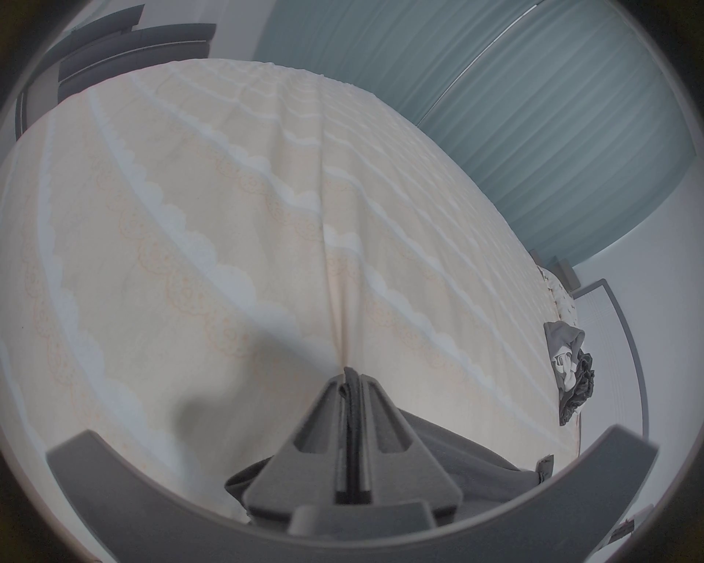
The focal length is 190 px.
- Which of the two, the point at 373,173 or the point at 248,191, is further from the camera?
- the point at 373,173
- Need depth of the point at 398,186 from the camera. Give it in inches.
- 9.2 inches
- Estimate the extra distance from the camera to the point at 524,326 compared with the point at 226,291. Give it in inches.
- 8.4 inches
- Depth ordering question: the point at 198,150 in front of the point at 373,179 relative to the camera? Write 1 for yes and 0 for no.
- 1
